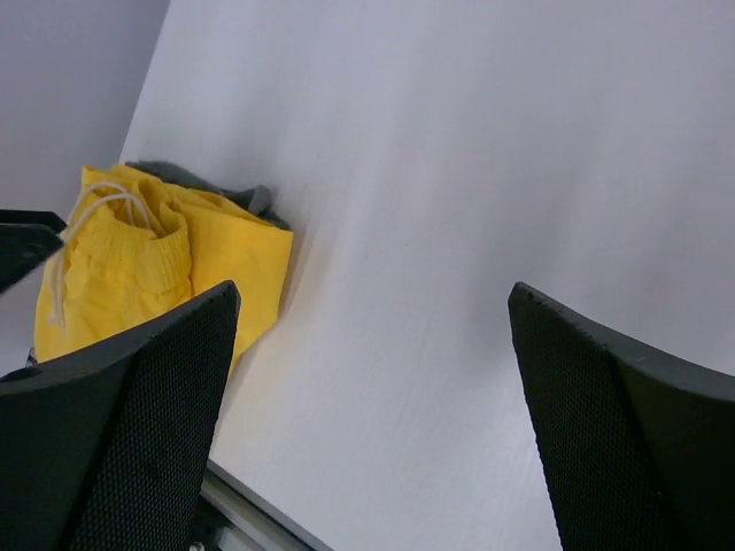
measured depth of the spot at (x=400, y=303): 38.8 centimetres
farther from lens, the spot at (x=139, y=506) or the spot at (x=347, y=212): the spot at (x=347, y=212)
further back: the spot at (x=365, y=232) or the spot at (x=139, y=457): the spot at (x=365, y=232)
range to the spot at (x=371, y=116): 44.3 centimetres
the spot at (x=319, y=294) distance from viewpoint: 42.9 centimetres
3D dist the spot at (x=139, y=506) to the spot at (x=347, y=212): 36.6 centimetres
